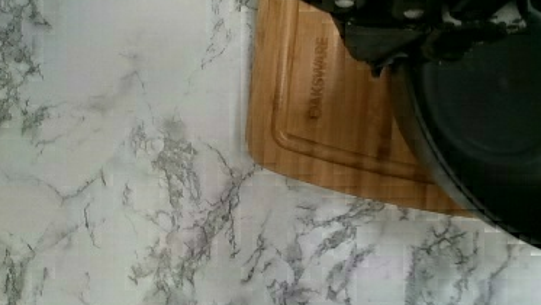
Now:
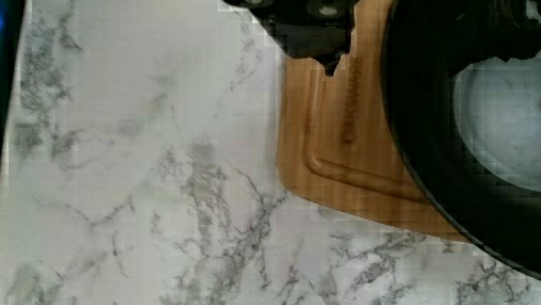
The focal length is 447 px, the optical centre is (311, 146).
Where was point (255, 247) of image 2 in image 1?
[225, 218]
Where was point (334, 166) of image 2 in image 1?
[301, 140]
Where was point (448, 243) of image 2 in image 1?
[404, 210]
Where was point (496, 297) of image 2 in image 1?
[447, 259]
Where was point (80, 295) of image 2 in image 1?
[52, 266]
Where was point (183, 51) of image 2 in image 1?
[154, 29]
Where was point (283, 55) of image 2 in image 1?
[252, 35]
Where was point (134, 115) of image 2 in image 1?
[105, 91]
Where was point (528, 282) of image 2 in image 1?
[476, 246]
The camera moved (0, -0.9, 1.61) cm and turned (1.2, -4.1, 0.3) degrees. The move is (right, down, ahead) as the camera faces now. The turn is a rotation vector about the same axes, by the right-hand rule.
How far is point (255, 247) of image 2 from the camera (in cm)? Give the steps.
In image 1: (225, 218)
Lens distortion: small
Without the rotation = (225, 218) rotated by (-1.2, 4.1, -0.3) degrees = (258, 227)
Shift in y = 227 - 247 = -20 px
Pixels from centre = 227 - 146 = 81 px
Depth = (focal length × move down - pixels from centre × move ahead) / shift = (447 × (-0.9) - 81 × 1.61) / (-20) = (-402.3 - 130.41) / (-20) = -532.71 / (-20) = 26.6 cm
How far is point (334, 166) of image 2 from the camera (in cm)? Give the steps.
In image 1: (301, 140)
Lens distortion: small
Without the rotation = (301, 140) rotated by (-1.2, 4.1, -0.3) degrees = (333, 149)
Shift in y = 149 - 166 = -17 px
Pixels from centre = 149 - 146 = 3 px
Depth = (focal length × move down - pixels from centre × move ahead) / shift = (447 × (-0.9) - 3 × 1.61) / (-17) = (-402.3 - 4.83) / (-17) = -407.13 / (-17) = 23.9 cm
